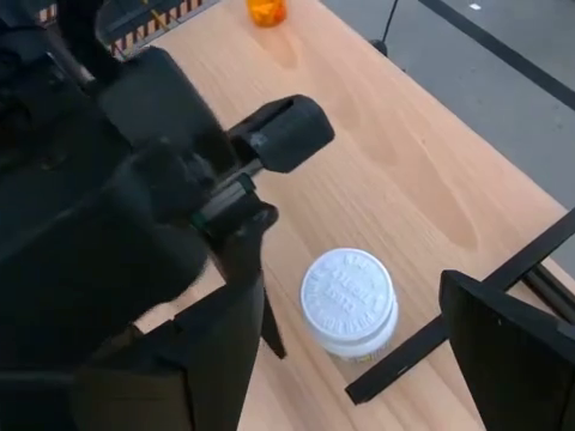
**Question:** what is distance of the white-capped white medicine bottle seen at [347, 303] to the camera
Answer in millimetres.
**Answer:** Looks like 178 millimetres.

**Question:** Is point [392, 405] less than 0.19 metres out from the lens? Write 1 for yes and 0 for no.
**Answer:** 0

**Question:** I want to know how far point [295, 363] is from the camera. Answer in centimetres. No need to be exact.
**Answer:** I'd estimate 40 centimetres.

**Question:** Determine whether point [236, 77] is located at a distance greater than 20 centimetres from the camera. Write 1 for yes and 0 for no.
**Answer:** 1

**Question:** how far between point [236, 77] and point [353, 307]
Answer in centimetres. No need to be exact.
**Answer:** 28 centimetres

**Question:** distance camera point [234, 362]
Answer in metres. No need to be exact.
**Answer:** The depth is 0.08 metres.

